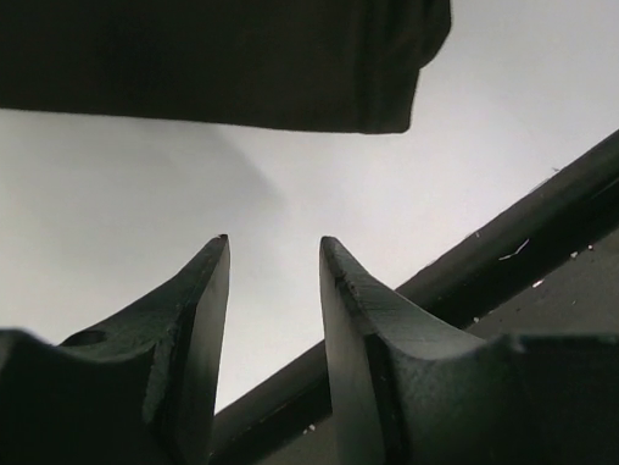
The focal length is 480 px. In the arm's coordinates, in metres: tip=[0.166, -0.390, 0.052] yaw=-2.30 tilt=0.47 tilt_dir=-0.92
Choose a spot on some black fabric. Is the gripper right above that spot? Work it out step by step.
Black fabric: at (278, 11)
Going straight down, the gripper lands at: (263, 193)
Error right in the image ~ 0.005 m
Error up in the image ~ 0.068 m
Image right, in the arm's axes = (cos(yaw), sin(yaw)) = (cos(-2.30), sin(-2.30)) = (-0.666, -0.746)
Image up, in the arm's axes = (-sin(yaw), cos(yaw)) = (0.746, -0.666)
Move = error right * image right + error up * image up = 0.005 * (-0.666, -0.746) + 0.068 * (0.746, -0.666) = (0.047, -0.049) m
Goal = tip + move = (0.166, -0.390) + (0.047, -0.049) = (0.213, -0.439) m
Length of the move = sqrt(0.047**2 + (-0.049)**2) = 0.068 m
Lined up (within 0.02 m)? 0.068 >= 0.02, so no
